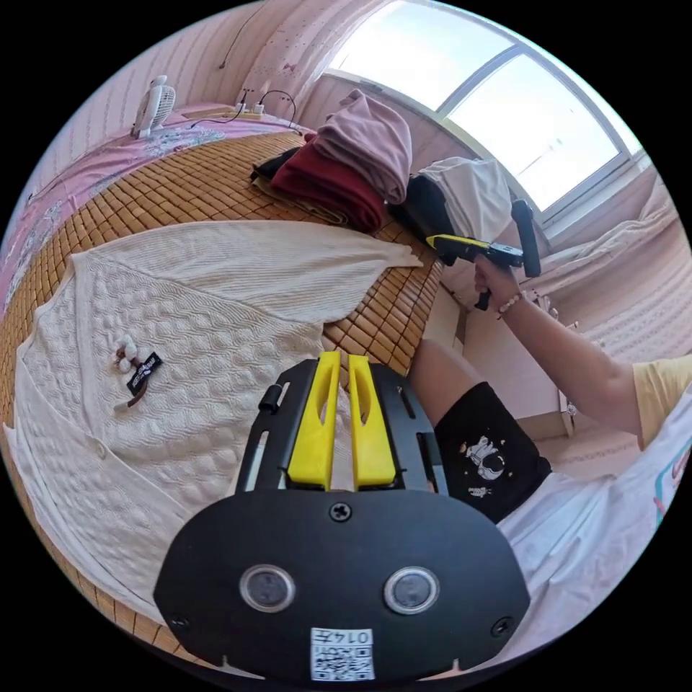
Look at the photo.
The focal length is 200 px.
**Question:** What distance separates the point at (308, 249) from the camera, in mm? Just the number.
**Answer:** 288

**Question:** What distance separates the point at (195, 268) from the camera, in mm? Just the number.
**Answer:** 206

**Question:** What distance separates the point at (286, 284) from the camera, in mm? Just the number.
**Answer:** 250

**Question:** What distance separates the point at (342, 455) from the camera, in mm? Just the number.
**Answer:** 213

**Question:** What distance separates the point at (311, 473) from the camera, in mm? Just the number.
**Answer:** 60

